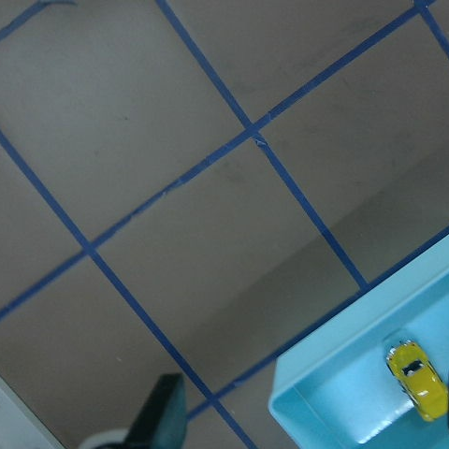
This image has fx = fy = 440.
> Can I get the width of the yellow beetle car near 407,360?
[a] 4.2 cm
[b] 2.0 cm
a
